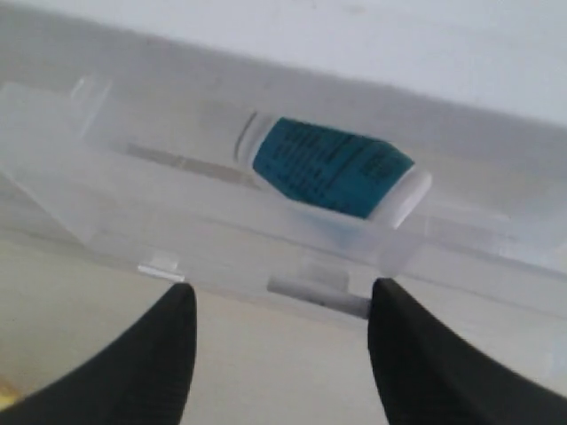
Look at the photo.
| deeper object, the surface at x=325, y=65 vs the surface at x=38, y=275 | the surface at x=38, y=275 |
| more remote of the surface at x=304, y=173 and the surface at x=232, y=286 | the surface at x=232, y=286 |
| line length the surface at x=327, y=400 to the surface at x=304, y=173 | 7.7 in |
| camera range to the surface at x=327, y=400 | 11.0 in |
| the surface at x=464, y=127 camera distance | 3.5 in |
